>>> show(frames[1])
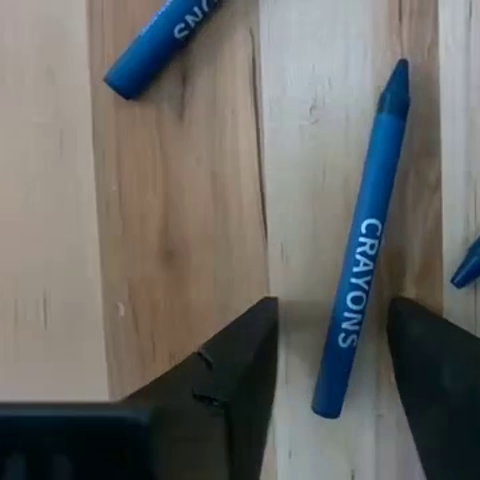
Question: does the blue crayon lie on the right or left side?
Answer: right

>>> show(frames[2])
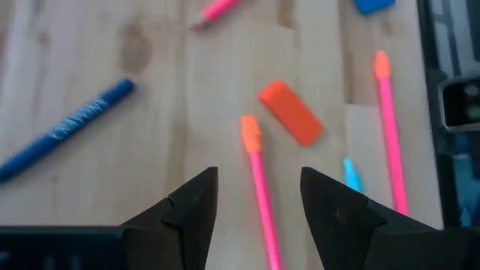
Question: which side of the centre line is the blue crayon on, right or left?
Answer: left

